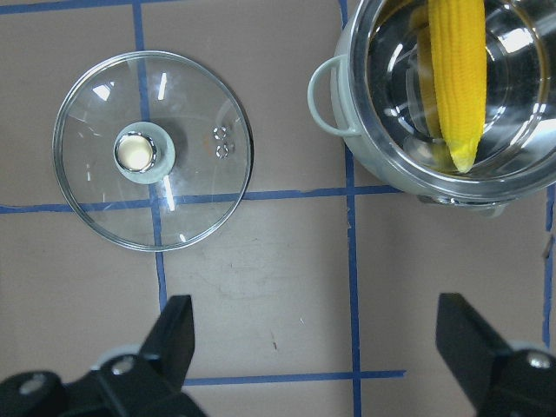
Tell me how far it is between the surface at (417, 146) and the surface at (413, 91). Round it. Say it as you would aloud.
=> Six centimetres
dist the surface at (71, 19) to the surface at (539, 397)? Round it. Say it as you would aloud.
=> Fifty-six centimetres
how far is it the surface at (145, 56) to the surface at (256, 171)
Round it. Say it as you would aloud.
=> Nineteen centimetres
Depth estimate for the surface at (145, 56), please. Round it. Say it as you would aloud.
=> Forty-eight centimetres
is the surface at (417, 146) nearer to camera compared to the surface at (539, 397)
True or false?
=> False
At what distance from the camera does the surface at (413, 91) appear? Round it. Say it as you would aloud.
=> Forty-four centimetres
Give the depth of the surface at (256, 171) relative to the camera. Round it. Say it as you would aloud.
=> Forty-nine centimetres
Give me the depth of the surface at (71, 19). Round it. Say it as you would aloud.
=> Forty-seven centimetres
